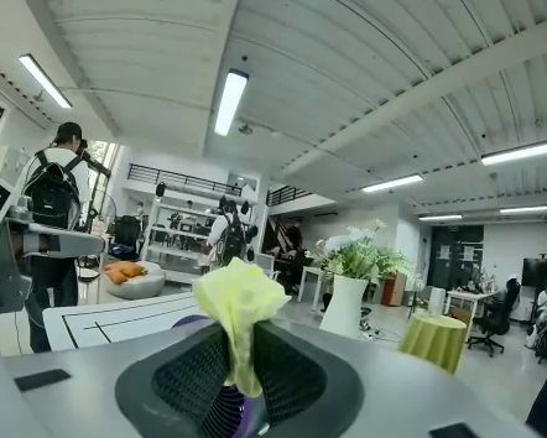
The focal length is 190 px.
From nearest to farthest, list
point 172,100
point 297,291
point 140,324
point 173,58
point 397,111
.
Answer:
point 140,324, point 173,58, point 397,111, point 172,100, point 297,291

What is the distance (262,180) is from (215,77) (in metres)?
2.681

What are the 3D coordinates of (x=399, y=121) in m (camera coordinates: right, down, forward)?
(1.714, -1.291, 2.175)

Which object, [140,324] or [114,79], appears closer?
[140,324]

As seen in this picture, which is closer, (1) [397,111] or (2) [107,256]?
(1) [397,111]

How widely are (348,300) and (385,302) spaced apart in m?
5.367

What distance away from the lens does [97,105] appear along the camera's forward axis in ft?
6.445

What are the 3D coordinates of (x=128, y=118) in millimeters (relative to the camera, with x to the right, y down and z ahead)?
(-2591, -1918, 2560)

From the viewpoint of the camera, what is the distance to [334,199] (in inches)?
201.21

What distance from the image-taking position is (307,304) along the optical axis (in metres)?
3.691

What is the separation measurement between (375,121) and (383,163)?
4.666 feet

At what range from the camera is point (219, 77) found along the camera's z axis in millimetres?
1875

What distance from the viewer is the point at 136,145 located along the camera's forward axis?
3140 millimetres

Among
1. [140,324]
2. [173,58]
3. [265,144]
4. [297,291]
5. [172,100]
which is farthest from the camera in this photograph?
[297,291]

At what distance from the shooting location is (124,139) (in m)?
2.988

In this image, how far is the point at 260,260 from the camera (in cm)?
364.3

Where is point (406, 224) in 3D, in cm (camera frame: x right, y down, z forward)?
(378.2, 12.8, 485.1)

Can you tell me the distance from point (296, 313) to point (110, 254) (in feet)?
11.171

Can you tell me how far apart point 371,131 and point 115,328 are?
9.967ft

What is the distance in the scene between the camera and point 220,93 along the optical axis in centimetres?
212.2

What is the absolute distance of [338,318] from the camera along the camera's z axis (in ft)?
1.225

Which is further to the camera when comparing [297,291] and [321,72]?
[297,291]

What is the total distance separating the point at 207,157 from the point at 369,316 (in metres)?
4.786
